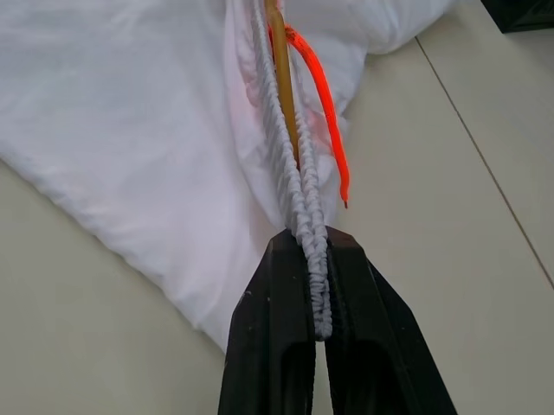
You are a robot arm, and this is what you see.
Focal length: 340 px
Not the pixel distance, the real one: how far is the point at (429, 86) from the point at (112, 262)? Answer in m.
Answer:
0.31 m
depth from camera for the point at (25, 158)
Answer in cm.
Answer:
19 cm
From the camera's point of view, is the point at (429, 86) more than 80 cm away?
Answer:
no
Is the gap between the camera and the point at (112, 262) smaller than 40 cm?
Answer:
yes
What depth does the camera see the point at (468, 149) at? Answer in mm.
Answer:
308 mm
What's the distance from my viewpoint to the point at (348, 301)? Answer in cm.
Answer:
6 cm
